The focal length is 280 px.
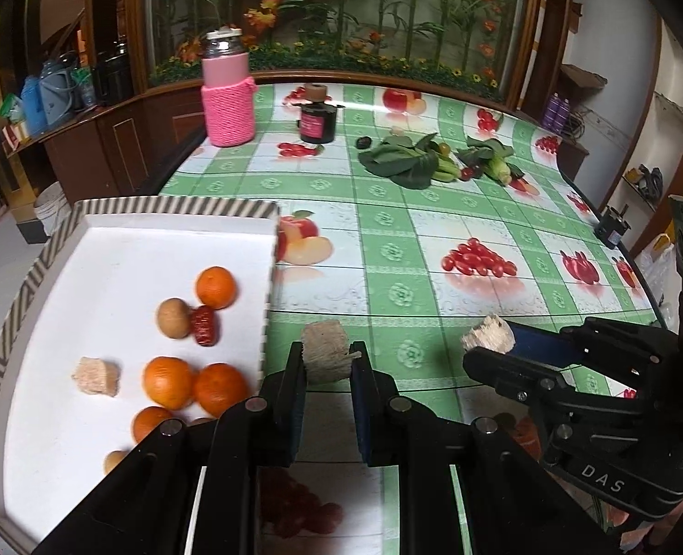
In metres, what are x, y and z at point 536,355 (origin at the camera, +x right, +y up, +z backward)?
(0.111, -0.044, -0.128)

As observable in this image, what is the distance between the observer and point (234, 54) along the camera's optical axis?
0.913 ft

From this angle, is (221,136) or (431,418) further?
(221,136)

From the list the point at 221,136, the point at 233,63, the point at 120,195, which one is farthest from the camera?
the point at 120,195

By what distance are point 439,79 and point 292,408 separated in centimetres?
145.8

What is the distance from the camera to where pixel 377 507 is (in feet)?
0.40

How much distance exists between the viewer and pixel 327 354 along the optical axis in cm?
10.8

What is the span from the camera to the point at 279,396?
85mm

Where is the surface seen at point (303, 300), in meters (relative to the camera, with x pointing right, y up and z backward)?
(-0.029, -0.018, -0.215)

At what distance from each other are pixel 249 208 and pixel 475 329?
0.20m

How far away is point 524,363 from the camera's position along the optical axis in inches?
4.19

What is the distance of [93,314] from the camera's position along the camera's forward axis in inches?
6.39

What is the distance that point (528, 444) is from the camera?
0.15 m

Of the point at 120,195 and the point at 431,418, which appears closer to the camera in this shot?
the point at 431,418

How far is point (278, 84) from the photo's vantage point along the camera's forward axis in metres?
0.46

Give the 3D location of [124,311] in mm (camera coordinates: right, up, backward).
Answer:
(-168, -27, -173)

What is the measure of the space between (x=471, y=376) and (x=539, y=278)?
211 millimetres

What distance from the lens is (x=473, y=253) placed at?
0.893 ft

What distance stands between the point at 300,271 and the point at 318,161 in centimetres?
19.9

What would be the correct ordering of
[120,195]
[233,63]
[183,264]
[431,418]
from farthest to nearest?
[120,195], [233,63], [183,264], [431,418]

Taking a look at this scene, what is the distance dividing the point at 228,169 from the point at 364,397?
34.3cm

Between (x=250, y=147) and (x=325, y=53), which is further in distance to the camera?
(x=325, y=53)

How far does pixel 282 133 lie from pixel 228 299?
35.0cm
